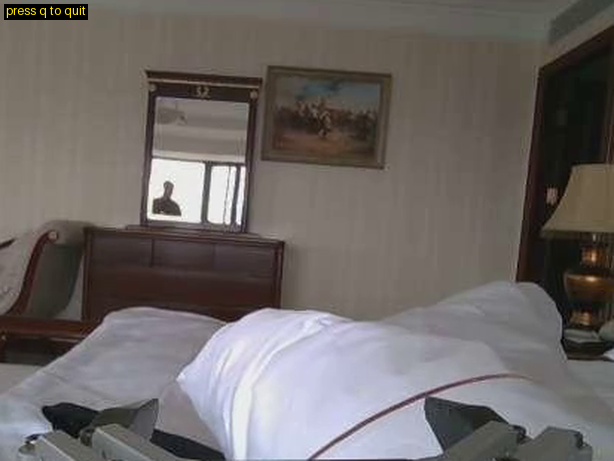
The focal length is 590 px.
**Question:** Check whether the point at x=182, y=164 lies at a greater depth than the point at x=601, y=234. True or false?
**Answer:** true

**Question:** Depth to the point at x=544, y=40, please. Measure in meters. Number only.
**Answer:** 3.89

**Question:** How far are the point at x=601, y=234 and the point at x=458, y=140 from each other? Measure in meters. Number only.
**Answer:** 1.53

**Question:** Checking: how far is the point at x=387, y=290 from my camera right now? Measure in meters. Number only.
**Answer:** 3.88

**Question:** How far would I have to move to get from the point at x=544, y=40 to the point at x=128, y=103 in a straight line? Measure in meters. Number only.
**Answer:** 2.67

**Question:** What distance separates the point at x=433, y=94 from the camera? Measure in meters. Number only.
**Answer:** 3.90

